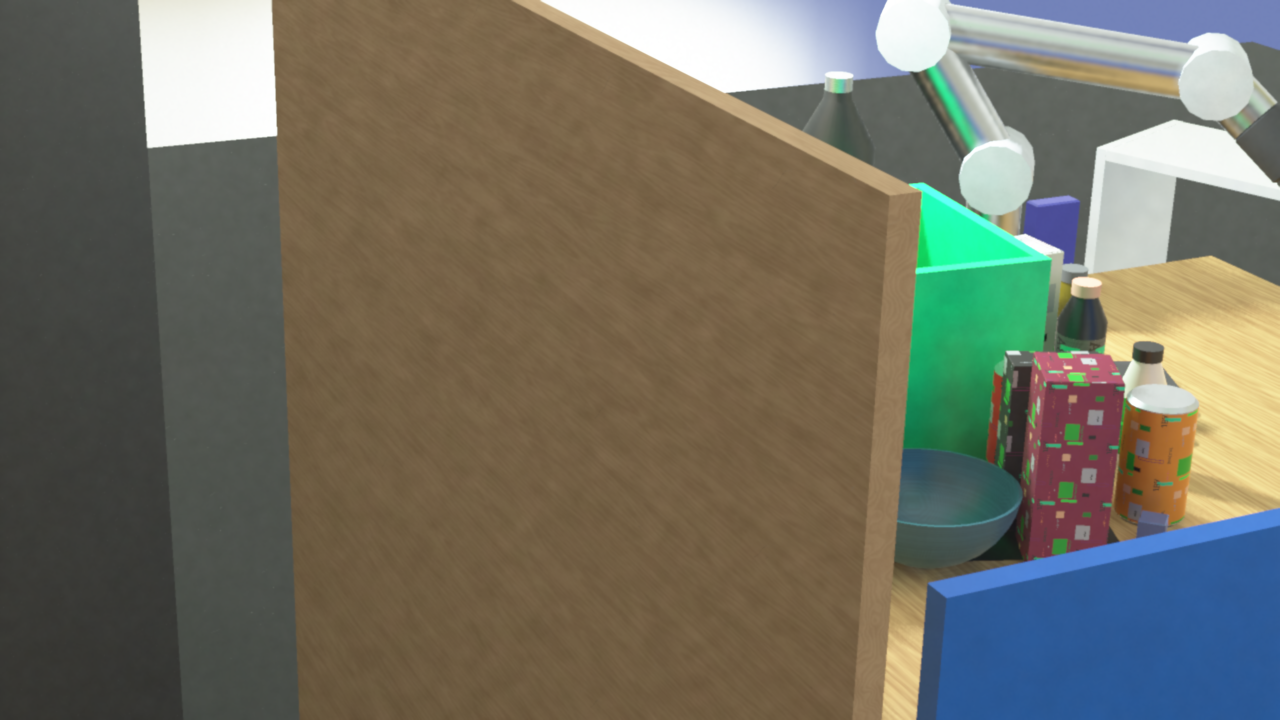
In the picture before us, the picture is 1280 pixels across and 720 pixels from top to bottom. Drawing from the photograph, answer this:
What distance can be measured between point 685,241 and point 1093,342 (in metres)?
0.989

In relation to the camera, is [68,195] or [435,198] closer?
[435,198]

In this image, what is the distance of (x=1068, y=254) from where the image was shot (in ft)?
16.559

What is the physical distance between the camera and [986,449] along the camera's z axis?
2.055m

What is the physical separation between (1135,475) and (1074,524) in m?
0.127

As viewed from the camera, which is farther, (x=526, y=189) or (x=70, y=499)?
(x=70, y=499)

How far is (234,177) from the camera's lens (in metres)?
6.076

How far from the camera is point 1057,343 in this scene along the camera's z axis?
7.280ft

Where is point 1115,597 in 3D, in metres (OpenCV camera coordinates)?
(0.285, 0.142, 1.265)

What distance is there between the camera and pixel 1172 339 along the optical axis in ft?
8.004

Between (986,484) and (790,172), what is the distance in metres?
0.822

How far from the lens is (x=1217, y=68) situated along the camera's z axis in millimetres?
2373

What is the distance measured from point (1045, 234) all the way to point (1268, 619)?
3736 mm

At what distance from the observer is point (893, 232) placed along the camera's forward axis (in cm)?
110.0

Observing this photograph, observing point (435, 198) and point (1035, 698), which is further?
point (435, 198)

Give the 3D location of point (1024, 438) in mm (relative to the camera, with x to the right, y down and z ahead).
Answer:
(350, 72, 1921)

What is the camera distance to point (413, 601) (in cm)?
193.3

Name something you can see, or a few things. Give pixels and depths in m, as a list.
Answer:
- can [1156, 452]: 1.937 m
- box [1069, 453]: 1.836 m
